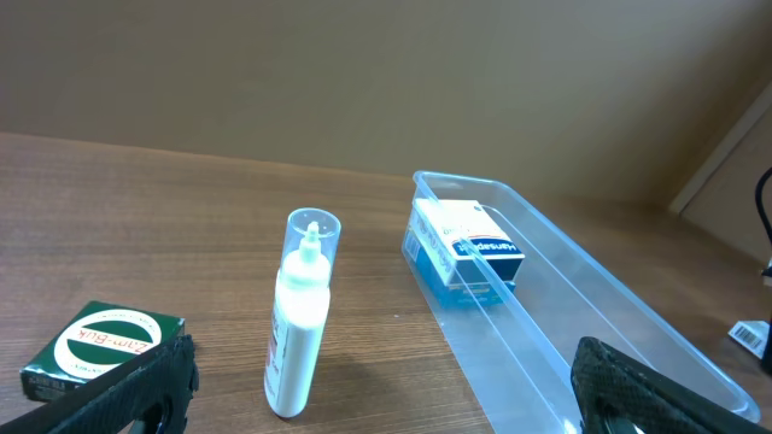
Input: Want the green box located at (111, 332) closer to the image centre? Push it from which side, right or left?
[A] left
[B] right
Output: A
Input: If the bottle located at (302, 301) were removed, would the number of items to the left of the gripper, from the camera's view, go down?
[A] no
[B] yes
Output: B
